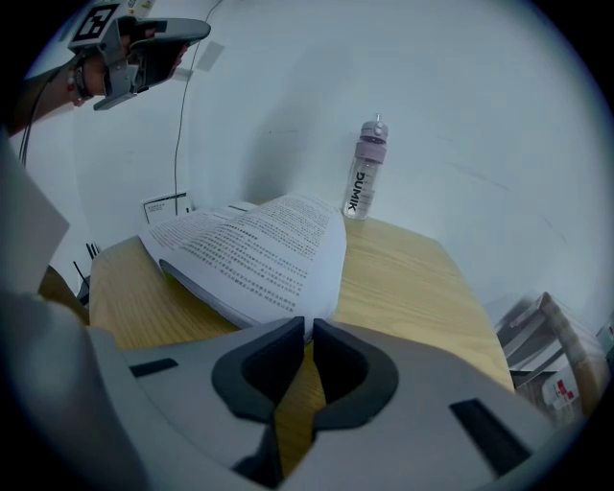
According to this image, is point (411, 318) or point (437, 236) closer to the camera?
point (411, 318)

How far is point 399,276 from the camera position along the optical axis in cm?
20.2

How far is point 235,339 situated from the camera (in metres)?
0.067

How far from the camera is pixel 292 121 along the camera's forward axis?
17.47 inches

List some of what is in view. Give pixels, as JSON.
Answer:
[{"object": "white wall", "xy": [461, 143]}]

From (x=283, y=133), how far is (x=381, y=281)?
60.2cm

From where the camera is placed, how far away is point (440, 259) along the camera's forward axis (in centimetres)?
27.5

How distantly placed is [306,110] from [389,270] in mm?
574

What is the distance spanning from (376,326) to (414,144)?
0.489 metres

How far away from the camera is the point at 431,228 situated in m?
0.388

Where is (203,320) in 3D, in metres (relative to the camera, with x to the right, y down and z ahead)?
(-0.100, 0.072, 0.112)

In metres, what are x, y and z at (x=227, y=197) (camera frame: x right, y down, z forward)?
(-0.473, -0.287, 0.766)

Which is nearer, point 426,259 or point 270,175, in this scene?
point 426,259

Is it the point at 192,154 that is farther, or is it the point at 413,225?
the point at 192,154

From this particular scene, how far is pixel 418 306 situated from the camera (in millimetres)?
152

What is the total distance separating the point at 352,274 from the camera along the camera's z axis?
19.5 centimetres

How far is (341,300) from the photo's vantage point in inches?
6.02

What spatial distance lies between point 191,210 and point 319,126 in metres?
0.878
